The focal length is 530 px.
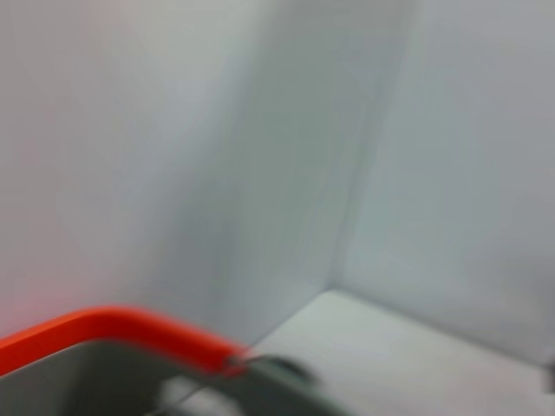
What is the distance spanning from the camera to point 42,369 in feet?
1.256

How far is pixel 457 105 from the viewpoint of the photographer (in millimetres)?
794

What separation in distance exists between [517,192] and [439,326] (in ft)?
0.819

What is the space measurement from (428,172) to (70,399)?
2.029 ft

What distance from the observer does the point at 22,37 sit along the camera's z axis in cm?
31.5

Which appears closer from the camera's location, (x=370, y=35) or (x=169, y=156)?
(x=169, y=156)

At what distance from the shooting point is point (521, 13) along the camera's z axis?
727 millimetres

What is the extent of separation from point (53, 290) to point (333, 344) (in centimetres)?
47.6

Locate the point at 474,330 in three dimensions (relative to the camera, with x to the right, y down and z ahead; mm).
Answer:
(320, 189, 841)

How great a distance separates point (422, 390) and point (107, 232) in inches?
19.13

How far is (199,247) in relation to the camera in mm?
548

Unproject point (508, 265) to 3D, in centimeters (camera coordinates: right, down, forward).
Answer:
(35.4, 8.1, 79.8)

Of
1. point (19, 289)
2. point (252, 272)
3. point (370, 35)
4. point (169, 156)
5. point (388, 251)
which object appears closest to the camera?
point (19, 289)

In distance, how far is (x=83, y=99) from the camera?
1.201ft

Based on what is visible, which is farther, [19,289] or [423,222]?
[423,222]

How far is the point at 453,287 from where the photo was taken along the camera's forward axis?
84.6cm

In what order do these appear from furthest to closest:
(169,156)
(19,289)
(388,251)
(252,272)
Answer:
(388,251), (252,272), (169,156), (19,289)

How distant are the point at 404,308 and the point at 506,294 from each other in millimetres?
163

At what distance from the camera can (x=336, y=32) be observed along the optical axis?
0.675 metres

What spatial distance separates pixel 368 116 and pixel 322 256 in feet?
0.799

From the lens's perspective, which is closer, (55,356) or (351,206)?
(55,356)

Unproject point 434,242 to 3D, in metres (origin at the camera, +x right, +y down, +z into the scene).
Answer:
(0.260, 0.049, 0.850)

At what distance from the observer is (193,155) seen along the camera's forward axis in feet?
1.615
